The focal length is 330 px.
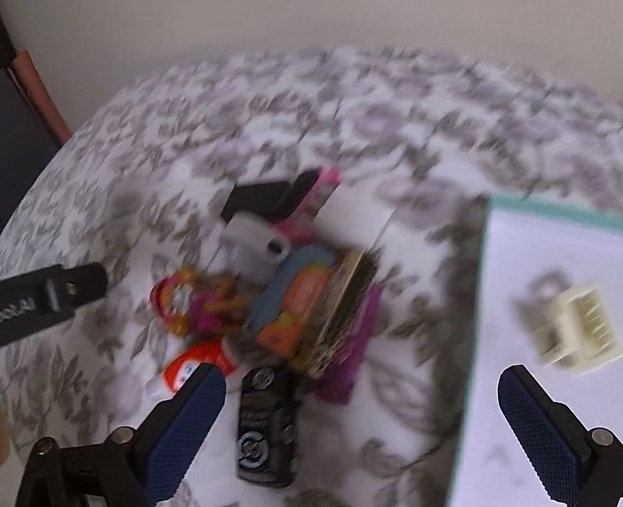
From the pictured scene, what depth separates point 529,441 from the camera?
2.74 inches

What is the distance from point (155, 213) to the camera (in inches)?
12.21

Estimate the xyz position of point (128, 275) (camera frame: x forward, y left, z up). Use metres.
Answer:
(0.274, 0.172, -0.018)

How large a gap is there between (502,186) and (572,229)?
0.07 metres

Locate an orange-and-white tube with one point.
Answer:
[190, 365]

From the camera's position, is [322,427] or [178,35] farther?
[178,35]

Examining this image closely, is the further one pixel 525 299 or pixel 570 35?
pixel 570 35

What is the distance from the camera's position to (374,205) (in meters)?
0.21

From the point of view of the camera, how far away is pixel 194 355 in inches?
7.44

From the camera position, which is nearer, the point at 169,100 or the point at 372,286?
the point at 372,286

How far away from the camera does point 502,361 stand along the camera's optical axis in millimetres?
158

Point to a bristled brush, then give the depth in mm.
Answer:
(348, 315), 183 mm

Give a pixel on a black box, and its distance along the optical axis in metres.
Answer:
(257, 200), 0.240 metres

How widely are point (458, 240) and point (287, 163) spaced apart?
167mm

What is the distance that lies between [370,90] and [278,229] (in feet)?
0.77

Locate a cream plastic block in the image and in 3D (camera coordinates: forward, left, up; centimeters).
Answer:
(581, 328), at (13.1, -14.5, -4.0)

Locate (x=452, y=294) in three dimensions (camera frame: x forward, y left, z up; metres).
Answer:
(0.192, -0.088, -0.025)

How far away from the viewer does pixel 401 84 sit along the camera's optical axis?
337mm

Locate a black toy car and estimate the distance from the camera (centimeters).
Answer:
(268, 428), 15.3 centimeters

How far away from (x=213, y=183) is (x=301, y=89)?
0.17 metres

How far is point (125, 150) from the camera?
1.398ft

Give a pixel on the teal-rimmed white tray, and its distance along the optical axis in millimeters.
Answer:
(621, 395), 118 millimeters

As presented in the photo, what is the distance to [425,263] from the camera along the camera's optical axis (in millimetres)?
209
